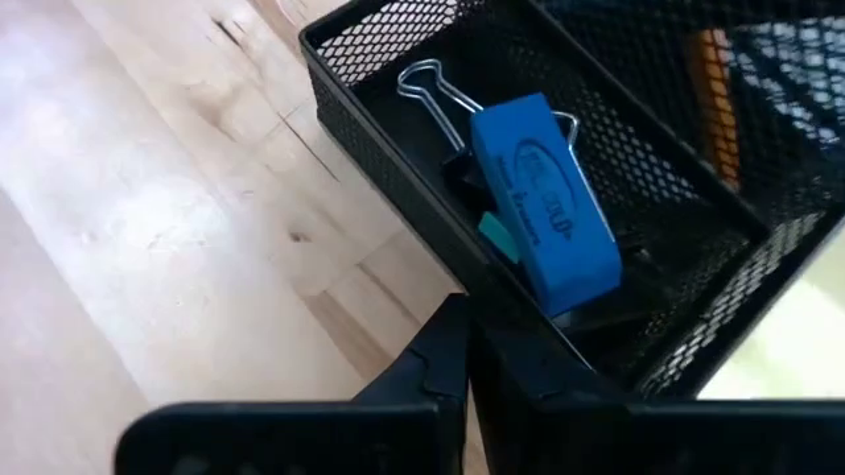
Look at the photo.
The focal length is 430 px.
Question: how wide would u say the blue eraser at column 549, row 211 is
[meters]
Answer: Just about 0.025 meters.

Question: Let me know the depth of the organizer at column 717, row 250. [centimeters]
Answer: About 13.6 centimeters.

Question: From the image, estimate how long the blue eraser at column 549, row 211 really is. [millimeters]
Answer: Estimated 57 millimeters.

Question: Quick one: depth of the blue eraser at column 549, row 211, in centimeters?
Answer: It's about 11.0 centimeters away.

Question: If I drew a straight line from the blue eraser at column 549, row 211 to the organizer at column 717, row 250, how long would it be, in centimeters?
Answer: Somewhere around 6.7 centimeters.

